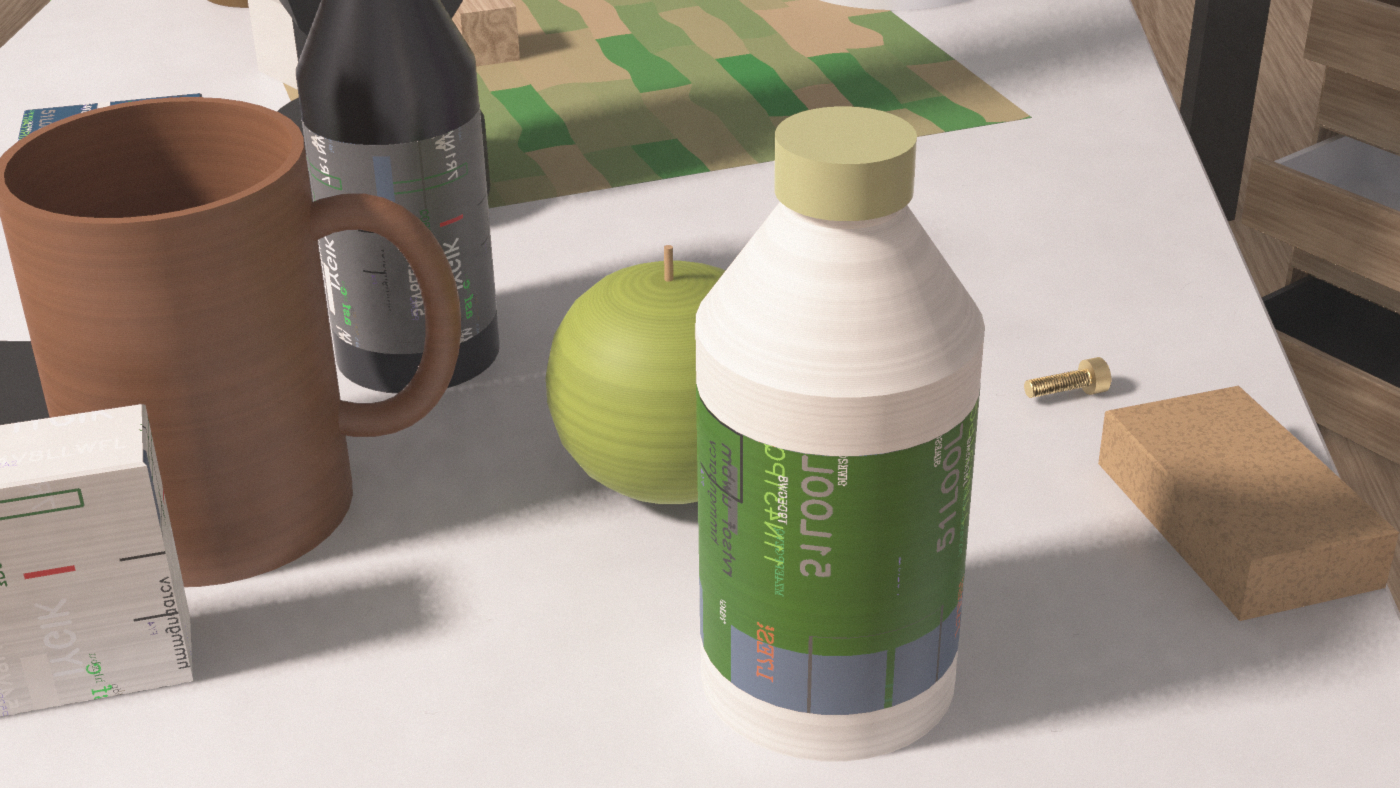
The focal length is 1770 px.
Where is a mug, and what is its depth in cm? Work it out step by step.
Position in the image: (210, 313)
Edge pixels: (74, 115), (349, 461)
Span in the image = sqrt((349 - 74)**2 + (461 - 115)**2) = 442 px
Actual span ~ 12.1 cm
Depth = focal length * actual span / span in the image = 1770 * 12.1 / 442 = 48.5 cm
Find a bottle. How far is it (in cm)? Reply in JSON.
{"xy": [835, 453], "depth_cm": 37.9}
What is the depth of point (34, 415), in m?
0.547
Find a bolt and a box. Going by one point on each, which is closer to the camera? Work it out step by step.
Bolt: at (1083, 378), depth ~ 56.1 cm
Box: at (1246, 502), depth ~ 48.0 cm
Depths: 48.0 < 56.1
Closer to the camera: box
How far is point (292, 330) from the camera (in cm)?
46.8
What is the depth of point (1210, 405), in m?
0.522
